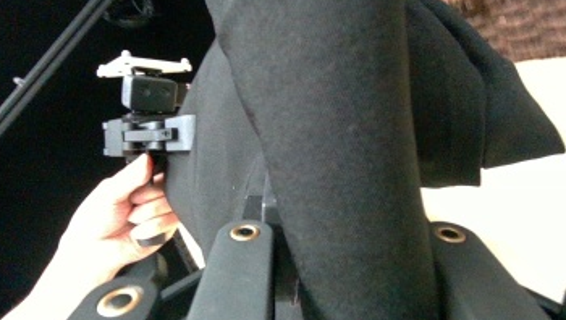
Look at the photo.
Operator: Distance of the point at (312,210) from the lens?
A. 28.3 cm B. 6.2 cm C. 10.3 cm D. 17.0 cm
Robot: B
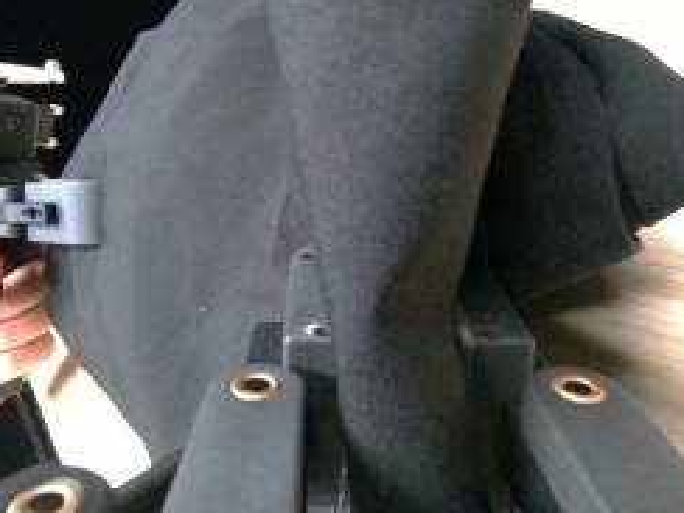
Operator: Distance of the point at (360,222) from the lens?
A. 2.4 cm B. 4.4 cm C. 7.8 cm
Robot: C
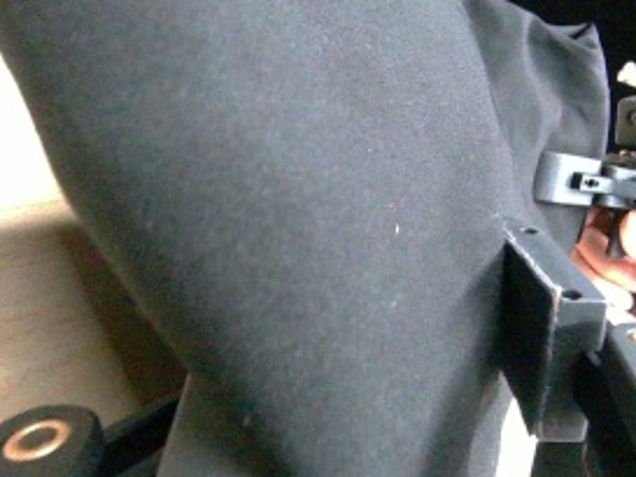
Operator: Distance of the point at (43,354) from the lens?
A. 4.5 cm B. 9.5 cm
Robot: B
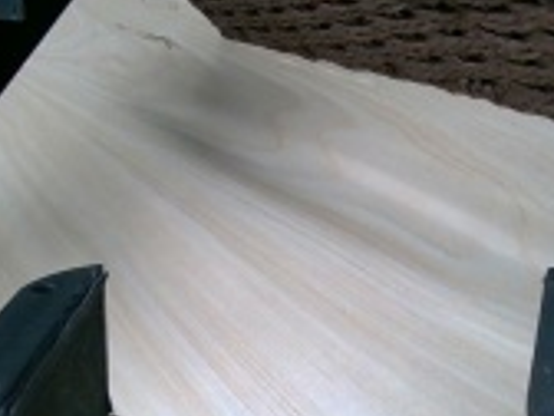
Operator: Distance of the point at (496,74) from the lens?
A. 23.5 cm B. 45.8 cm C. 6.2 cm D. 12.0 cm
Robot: A
